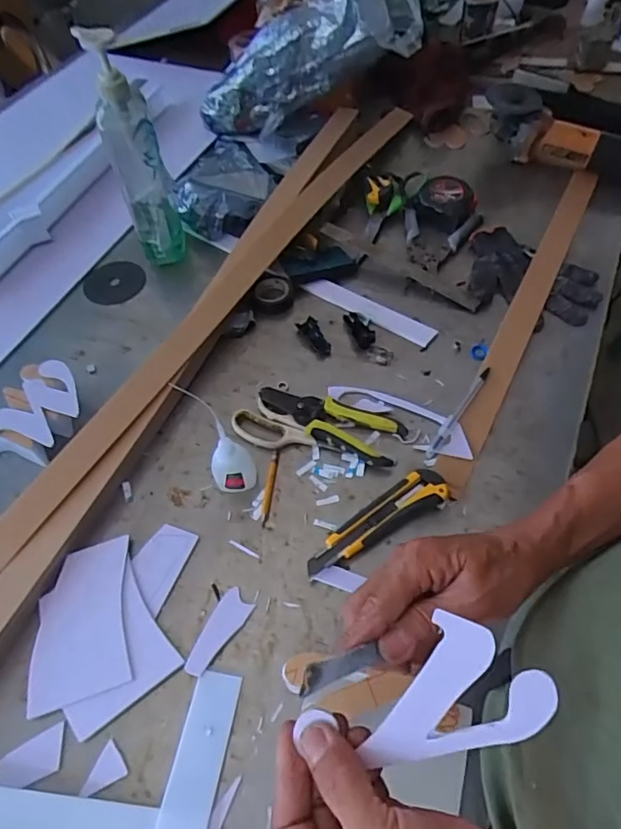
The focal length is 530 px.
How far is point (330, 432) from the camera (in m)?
0.60
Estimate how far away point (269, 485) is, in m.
0.57
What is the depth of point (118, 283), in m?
0.78
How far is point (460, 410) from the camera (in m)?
0.61
